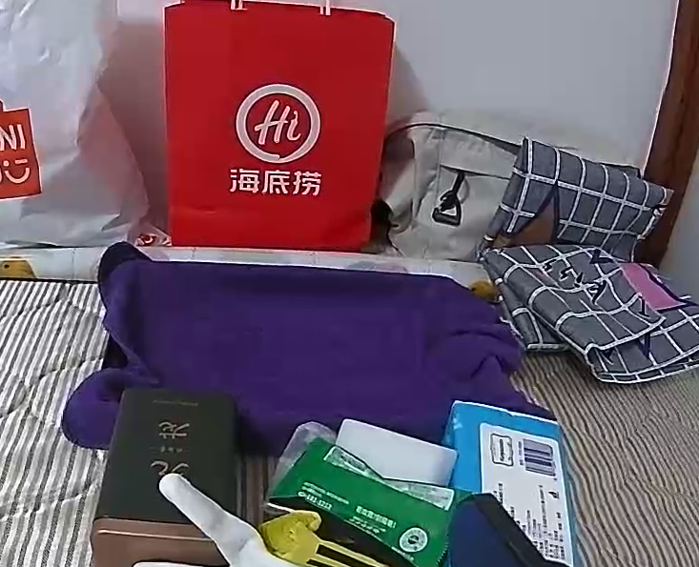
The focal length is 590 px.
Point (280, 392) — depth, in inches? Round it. Around 19 in.
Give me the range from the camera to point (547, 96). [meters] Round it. 0.77 m from the camera.
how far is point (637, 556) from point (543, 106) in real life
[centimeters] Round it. Best guess: 59 cm.
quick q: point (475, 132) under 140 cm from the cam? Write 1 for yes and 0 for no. 1
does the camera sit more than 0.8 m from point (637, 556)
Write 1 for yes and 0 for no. 0
